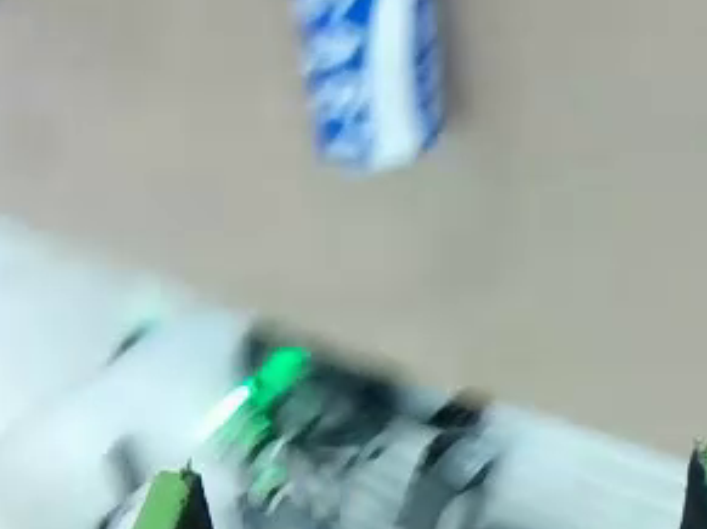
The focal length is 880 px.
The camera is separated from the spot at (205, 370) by 78.0cm.
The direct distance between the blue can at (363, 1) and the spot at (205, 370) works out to 50.4cm.
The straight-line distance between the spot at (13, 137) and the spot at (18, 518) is 30.4cm.
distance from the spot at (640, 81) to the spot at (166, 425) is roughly 54.2cm
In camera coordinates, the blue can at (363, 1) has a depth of 33.7cm.
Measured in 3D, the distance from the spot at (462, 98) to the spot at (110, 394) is 50.0cm.
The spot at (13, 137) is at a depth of 67.6cm.
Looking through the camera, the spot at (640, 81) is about 32.3cm away.
